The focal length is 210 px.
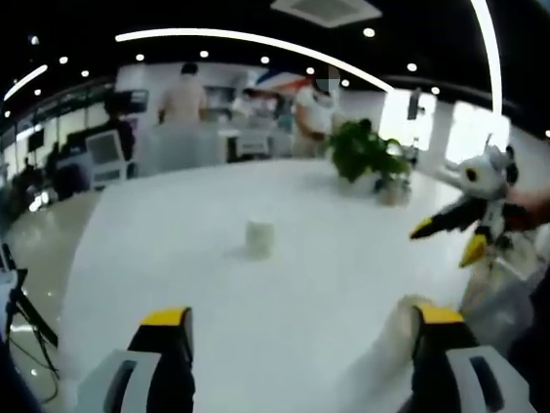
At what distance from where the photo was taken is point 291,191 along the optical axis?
812 millimetres

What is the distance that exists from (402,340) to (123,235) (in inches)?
25.02

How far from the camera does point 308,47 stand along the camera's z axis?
3.506m

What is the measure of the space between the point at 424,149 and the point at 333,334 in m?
5.462

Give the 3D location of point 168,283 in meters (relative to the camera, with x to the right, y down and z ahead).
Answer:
(-0.206, 0.140, 0.336)

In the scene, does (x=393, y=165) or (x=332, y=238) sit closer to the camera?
(x=332, y=238)

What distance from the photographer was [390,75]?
3720 millimetres

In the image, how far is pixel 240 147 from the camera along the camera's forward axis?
2.871m

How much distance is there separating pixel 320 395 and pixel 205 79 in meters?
5.352

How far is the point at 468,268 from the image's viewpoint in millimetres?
385

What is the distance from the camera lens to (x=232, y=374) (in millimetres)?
200

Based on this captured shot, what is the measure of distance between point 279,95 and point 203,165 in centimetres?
475.9

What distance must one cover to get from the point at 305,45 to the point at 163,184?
177.54 inches

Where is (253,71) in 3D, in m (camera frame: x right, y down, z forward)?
(-0.639, -3.440, 4.489)

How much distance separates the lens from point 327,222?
1.955 ft

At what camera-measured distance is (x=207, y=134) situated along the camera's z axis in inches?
43.24

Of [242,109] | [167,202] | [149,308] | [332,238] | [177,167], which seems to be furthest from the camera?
[242,109]

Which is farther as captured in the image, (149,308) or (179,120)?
(179,120)

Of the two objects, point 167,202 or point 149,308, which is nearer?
point 149,308

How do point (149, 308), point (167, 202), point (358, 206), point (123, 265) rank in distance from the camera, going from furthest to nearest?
point (358, 206) → point (167, 202) → point (123, 265) → point (149, 308)

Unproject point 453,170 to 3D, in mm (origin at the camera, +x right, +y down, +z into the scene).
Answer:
(3033, -696, 2543)

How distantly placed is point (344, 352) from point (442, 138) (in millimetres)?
5448

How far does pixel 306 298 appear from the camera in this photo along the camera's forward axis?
334 millimetres
